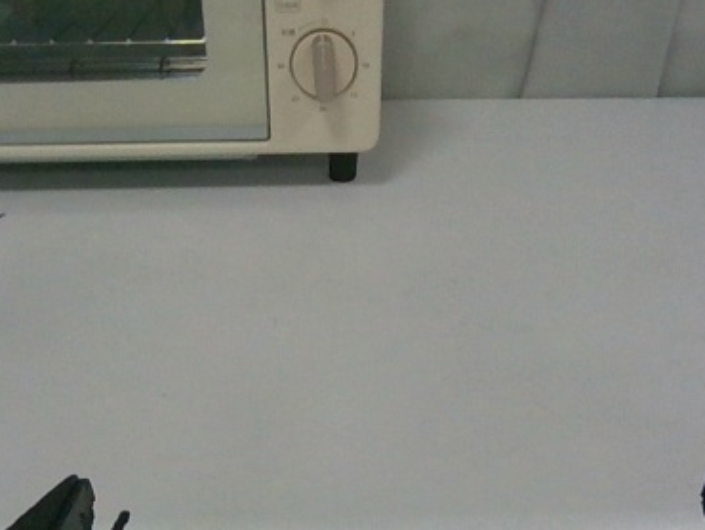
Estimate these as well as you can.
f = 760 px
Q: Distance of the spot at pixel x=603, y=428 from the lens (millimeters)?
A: Measured from the camera, the spot at pixel x=603, y=428 is 324 millimeters away.
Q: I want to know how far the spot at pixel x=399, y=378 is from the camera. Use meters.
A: The range from the camera to the spot at pixel x=399, y=378 is 0.349 meters.
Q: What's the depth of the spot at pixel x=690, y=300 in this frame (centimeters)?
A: The spot at pixel x=690, y=300 appears at a camera distance of 41.5 centimeters.
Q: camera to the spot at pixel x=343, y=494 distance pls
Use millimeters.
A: The spot at pixel x=343, y=494 has a depth from the camera of 288 millimeters.
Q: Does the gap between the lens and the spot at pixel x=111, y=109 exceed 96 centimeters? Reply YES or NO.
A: NO.
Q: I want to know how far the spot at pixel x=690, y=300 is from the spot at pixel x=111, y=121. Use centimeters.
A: The distance of the spot at pixel x=690, y=300 from the spot at pixel x=111, y=121 is about 35.3 centimeters.
